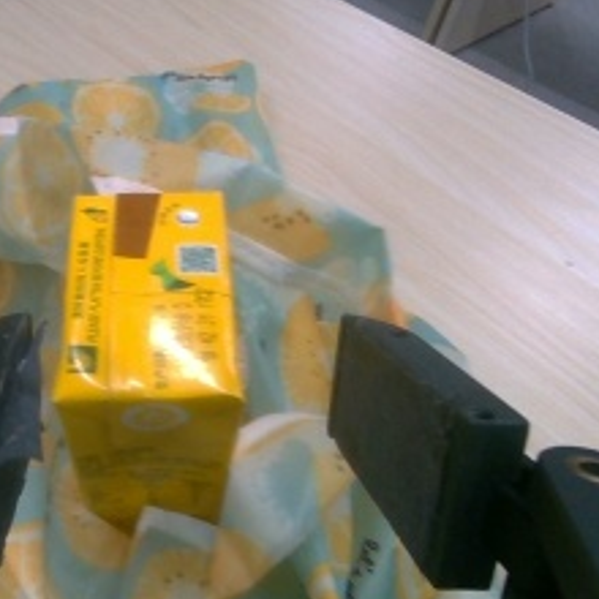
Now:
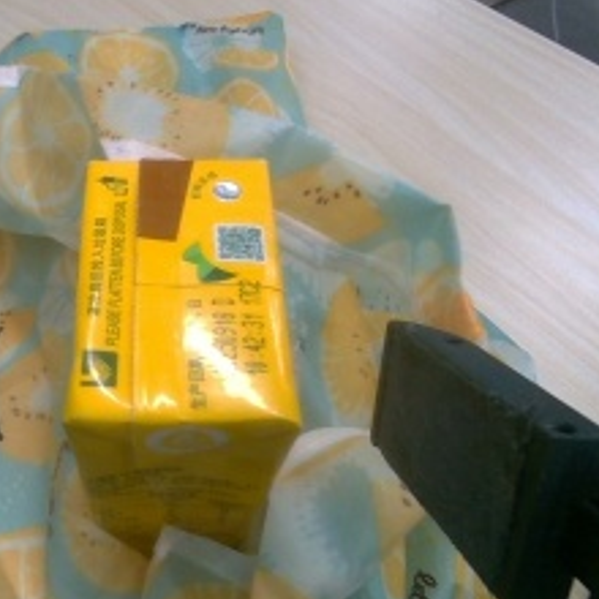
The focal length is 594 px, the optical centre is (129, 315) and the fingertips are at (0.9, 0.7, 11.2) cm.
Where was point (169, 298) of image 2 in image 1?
[139, 304]
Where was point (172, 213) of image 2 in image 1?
[143, 236]
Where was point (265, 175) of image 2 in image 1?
[220, 204]
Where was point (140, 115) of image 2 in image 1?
[124, 157]
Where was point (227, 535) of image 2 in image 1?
[199, 513]
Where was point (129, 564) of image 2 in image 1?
[115, 544]
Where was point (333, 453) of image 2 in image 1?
[282, 431]
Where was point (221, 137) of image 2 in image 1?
[191, 174]
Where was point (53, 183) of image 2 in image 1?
[48, 217]
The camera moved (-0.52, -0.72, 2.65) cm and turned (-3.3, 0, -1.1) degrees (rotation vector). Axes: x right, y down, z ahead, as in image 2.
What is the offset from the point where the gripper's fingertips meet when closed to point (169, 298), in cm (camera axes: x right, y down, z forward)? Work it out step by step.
In image 1: (139, 304)
Lens distortion: small
Without the rotation = (139, 304) rotated by (3.3, 0, 1.1) degrees = (140, 270)
Shift in x = 140 - 169 = -29 px
Pixels from centre = 140 - 129 = 11 px
Depth = (focal length · move right - pixels from centre · move ahead) / shift = (594 · (-0.52) - 11 · 2.65) / (-29) = (-308.88 - 29.15) / (-29) = -338.03 / (-29) = 11.7 cm
Right of the camera = (x - centre x) · depth / focal length = (169 - 129) · 11.7 / 594 = 0.8 cm
Down from the camera = (y - centre y) · depth / focal length = (298 - 315) · 11.7 / 594 = -0.3 cm
Offset = (right, down, depth) - fingertips = (0.8, -0.3, 11.7) - (0.9, 0.7, 11.2) = (-0.1, -1.0, 0.5) cm
Is that point where the fingertips would close? maybe
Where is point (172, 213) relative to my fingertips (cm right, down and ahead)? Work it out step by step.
In image 1: (143, 236)
Lens distortion: small
Without the rotation = (143, 236) rotated by (3.3, 0, 1.1) degrees = (145, 201)
Shift in x = 145 - 172 = -27 px
Pixels from centre = 145 - 129 = 16 px
Depth = (focal length · move right - pixels from centre · move ahead) / shift = (594 · (-0.52) - 16 · 2.65) / (-27) = (-308.88 - 42.4) / (-27) = -351.28 / (-27) = 13.0 cm
Right of the camera = (x - centre x) · depth / focal length = (172 - 129) · 13.0 / 594 = 0.9 cm
Down from the camera = (y - centre y) · depth / focal length = (213 - 315) · 13.0 / 594 = -2.2 cm
Offset = (right, down, depth) - fingertips = (0.9, -2.2, 13.0) - (0.9, 0.7, 11.2) = (0.0, -2.9, 1.8) cm
Is that point where the fingertips would close? no
